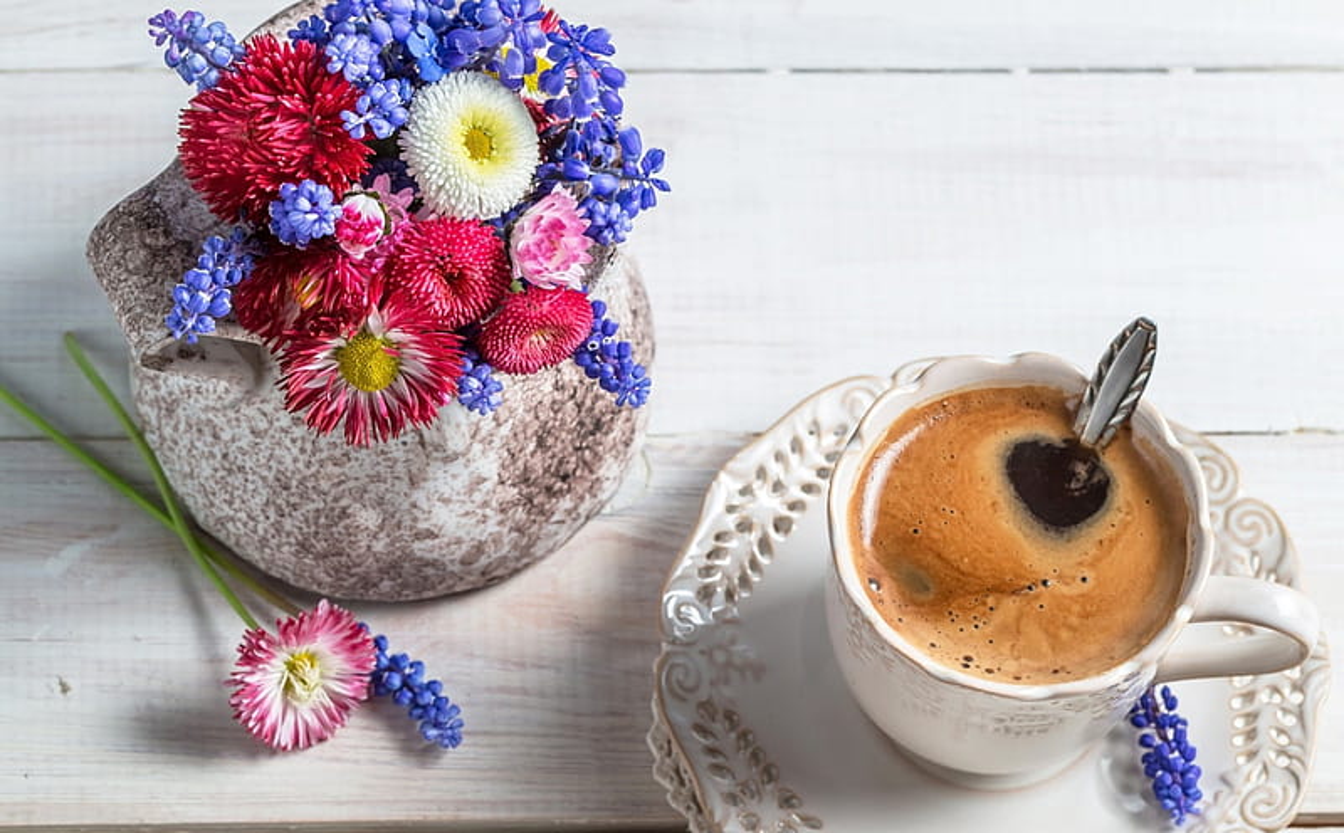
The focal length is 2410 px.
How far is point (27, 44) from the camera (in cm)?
70.2
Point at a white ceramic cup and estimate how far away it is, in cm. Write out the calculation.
Position in the image: (1039, 712)
Edges: (827, 612), (1317, 628)
Apparent span = sqrt((1317 - 827)^2 + (628 - 612)^2) = 490 px
Real span: about 11.3 cm
Distance from the camera = focal length * real span / apparent span = 2410 * 11.3 / 490 = 55.6 cm
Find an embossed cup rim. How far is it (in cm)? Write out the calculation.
Position in the image: (1002, 377)
Edges: (854, 434), (1197, 598)
Apparent span = sqrt((1197 - 854)^2 + (598 - 434)^2) = 380 px
Real span: about 8.9 cm
Distance from the camera = focal length * real span / apparent span = 2410 * 8.9 / 380 = 56.4 cm
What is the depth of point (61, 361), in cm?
67.3
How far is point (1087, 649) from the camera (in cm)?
55.1
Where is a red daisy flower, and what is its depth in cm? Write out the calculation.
Position in the image: (269, 130)
Edges: (190, 180), (345, 79)
Apparent span = sqrt((345 - 190)^2 + (180 - 79)^2) = 185 px
Real span: about 3.9 cm
Distance from the camera = focal length * real span / apparent span = 2410 * 3.9 / 185 = 50.8 cm
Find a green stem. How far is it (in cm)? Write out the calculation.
Position in the image: (157, 477)
Edges: (66, 333), (247, 625)
Apparent span = sqrt((247 - 66)^2 + (625 - 333)^2) = 344 px
Real span: about 9.2 cm
Distance from the camera = focal length * real span / apparent span = 2410 * 9.2 / 344 = 64.5 cm
